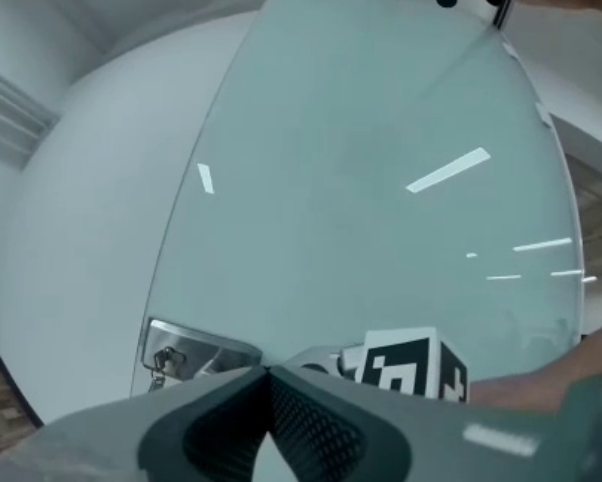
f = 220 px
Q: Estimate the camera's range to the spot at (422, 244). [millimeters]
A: 451 mm
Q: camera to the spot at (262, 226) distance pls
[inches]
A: 17.6 in
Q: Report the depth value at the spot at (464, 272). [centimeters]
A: 44.3 cm
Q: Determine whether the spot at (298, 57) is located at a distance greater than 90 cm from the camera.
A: no
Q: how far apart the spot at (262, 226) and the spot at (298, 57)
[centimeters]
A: 52.9 cm
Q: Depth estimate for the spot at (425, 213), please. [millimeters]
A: 466 mm
